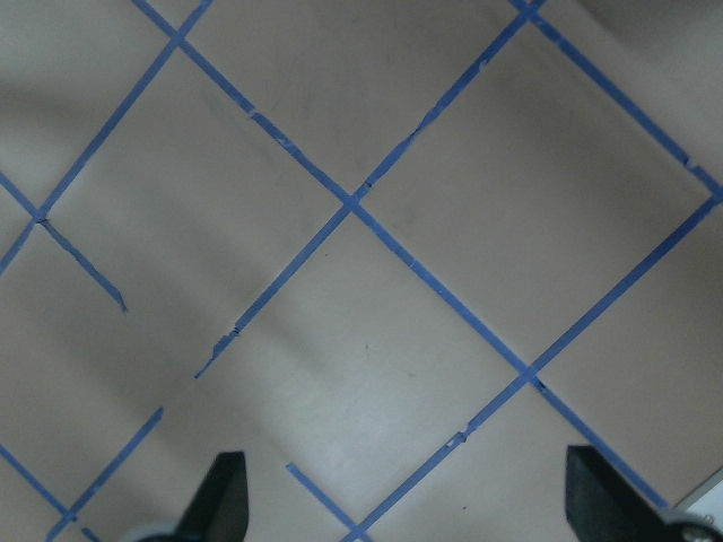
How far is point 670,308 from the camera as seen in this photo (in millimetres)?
484

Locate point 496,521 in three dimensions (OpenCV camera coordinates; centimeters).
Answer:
(13.4, 25.3, 53.0)

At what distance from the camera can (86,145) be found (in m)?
0.55

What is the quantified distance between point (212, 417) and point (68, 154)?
316mm

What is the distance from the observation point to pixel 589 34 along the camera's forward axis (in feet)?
1.53

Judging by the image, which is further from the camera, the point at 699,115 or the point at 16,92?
the point at 16,92

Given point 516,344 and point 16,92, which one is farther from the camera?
point 16,92

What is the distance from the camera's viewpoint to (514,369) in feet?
1.67

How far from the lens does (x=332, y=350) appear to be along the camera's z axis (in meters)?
0.53

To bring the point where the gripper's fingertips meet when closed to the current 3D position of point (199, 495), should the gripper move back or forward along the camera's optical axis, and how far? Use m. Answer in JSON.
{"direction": "back", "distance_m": 0.039}

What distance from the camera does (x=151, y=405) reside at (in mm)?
567

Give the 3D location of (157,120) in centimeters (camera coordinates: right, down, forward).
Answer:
(-20.9, -15.3, 53.2)

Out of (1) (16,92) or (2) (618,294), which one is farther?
(1) (16,92)

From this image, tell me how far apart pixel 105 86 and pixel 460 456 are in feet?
1.71

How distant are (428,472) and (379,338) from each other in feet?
0.48

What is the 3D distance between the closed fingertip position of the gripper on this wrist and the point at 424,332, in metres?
0.36

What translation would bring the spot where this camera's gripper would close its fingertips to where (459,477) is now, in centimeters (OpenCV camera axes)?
(8.4, 15.0, 37.0)

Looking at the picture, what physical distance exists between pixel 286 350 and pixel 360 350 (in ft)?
0.25

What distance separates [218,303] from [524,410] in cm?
32.5

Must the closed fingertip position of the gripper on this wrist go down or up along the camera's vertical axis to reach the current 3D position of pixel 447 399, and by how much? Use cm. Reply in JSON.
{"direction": "down", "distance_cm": 7.0}

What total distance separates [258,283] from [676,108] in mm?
422

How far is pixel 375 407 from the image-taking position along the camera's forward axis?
53.3 centimetres

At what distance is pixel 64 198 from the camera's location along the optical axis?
21.85 inches

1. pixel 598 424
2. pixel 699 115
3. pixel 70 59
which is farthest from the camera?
pixel 70 59

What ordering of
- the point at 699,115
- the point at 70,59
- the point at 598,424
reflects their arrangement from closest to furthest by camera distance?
1. the point at 699,115
2. the point at 598,424
3. the point at 70,59

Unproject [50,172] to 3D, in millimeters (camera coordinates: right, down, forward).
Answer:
(-332, -105, 554)

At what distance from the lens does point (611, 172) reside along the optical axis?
47.8cm
